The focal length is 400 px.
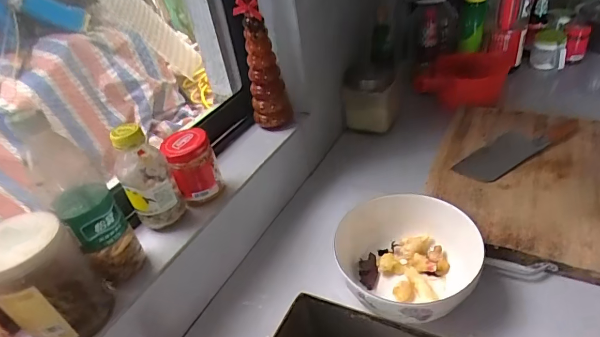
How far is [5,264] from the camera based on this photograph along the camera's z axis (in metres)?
0.382

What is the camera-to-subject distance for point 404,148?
0.946m

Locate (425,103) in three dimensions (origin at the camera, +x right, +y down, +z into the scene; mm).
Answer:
(304, -157, 951)

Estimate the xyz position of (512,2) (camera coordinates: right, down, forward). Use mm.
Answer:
(570, -444, 1049)

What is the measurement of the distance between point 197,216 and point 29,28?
2446 mm

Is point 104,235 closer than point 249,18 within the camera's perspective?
Yes

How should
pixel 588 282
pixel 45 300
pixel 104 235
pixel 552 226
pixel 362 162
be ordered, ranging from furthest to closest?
pixel 362 162 > pixel 552 226 > pixel 588 282 > pixel 104 235 > pixel 45 300

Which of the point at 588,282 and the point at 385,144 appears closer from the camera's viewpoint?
the point at 588,282

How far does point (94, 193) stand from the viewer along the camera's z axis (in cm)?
47.9

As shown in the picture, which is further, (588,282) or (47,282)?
(588,282)

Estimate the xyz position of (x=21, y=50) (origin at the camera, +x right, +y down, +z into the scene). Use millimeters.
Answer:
(-1513, -640, 2358)

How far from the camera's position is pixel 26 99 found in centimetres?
232.1

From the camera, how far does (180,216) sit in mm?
612

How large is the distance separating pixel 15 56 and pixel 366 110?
222.4cm

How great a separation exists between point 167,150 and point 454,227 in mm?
434

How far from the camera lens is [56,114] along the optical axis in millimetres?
2456

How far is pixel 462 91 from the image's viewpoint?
3.292 ft

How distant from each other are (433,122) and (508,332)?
1.799ft

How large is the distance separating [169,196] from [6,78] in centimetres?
226.0

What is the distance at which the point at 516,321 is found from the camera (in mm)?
567

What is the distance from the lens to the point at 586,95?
1176 millimetres

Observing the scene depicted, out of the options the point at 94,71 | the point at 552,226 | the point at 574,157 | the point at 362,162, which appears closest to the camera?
the point at 552,226

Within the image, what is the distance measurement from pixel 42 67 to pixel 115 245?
240.1cm
